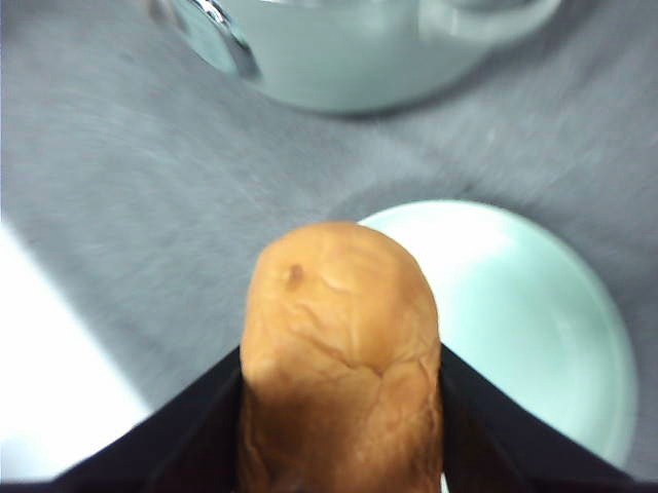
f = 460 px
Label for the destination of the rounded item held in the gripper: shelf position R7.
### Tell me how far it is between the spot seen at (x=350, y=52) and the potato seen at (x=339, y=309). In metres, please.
Approximately 0.183 m

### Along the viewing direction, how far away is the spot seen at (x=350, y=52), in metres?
Approximately 0.240 m

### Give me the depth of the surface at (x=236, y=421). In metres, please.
Approximately 0.103 m

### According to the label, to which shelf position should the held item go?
The held item should go to shelf position R7.

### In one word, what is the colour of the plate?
Green

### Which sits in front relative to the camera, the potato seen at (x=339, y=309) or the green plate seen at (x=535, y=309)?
The potato

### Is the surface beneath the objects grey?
Yes, it is grey.

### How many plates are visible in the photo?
There is one plate visible.

